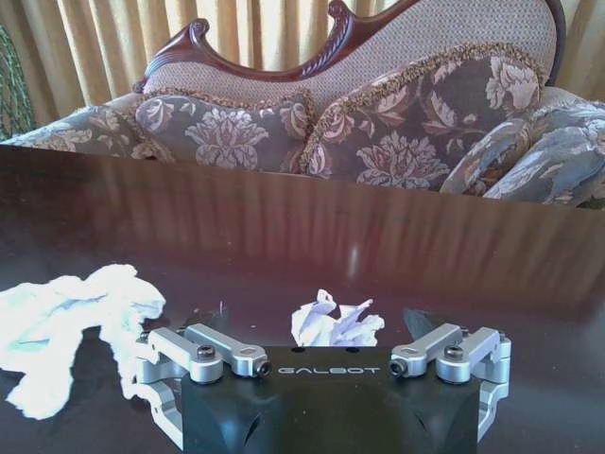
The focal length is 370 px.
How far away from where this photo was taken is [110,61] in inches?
84.77

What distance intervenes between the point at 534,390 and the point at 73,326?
268 mm

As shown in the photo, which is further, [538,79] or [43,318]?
[538,79]

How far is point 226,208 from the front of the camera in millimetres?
372

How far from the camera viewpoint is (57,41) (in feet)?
7.058

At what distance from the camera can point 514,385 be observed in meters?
0.214

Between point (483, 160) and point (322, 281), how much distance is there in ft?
2.610

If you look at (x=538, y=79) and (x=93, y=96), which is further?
(x=93, y=96)

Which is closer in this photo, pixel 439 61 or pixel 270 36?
pixel 439 61

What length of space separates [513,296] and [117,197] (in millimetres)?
382

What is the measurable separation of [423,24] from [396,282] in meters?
1.313

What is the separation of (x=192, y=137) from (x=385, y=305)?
4.228ft

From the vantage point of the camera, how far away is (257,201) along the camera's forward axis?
38.4cm

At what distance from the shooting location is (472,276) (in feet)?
0.952

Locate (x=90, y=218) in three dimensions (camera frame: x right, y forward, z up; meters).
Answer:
(-0.203, 0.357, 0.011)

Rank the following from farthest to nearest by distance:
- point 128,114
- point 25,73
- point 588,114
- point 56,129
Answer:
point 25,73
point 128,114
point 56,129
point 588,114

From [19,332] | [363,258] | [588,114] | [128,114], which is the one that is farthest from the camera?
[128,114]

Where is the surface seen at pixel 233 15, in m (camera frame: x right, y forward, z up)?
(-0.346, 1.929, 1.125)

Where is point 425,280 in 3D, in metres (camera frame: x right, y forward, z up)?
(0.099, 0.286, -0.040)

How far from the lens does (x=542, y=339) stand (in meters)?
0.241

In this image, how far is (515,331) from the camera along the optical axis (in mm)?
246

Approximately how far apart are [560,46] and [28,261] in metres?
1.630

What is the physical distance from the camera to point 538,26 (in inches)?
47.98
